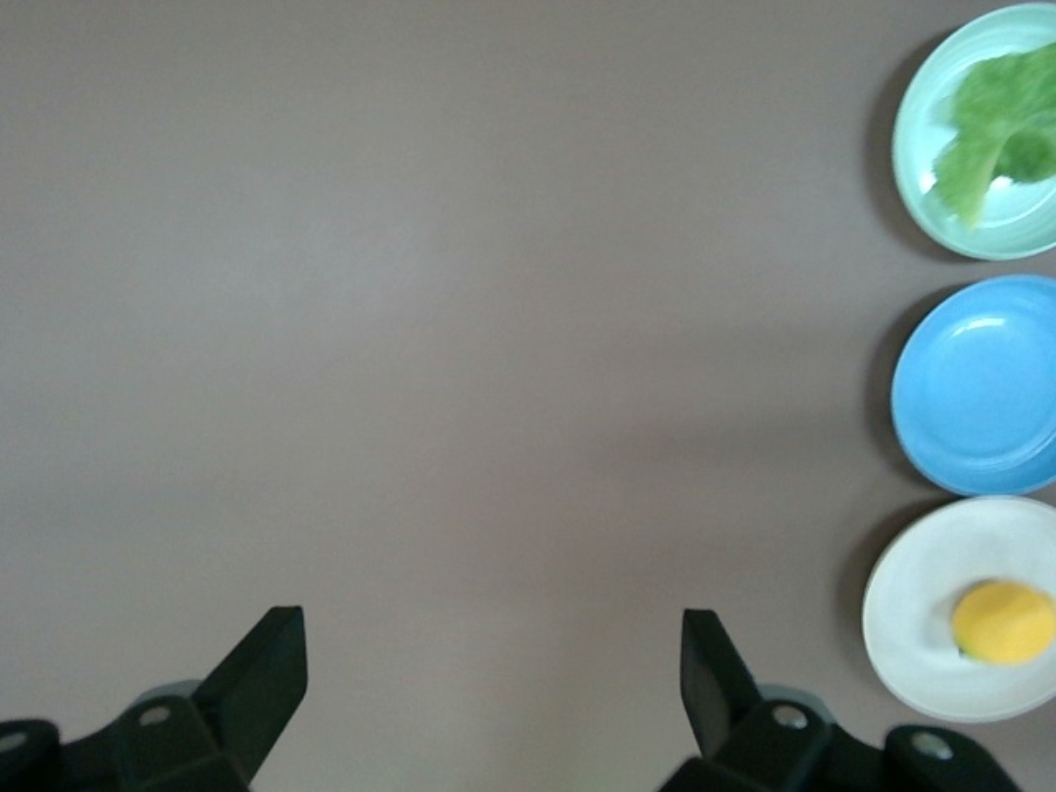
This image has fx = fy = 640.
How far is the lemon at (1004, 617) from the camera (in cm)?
56.3
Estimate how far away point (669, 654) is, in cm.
63.7
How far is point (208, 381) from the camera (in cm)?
59.6
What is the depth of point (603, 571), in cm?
62.3
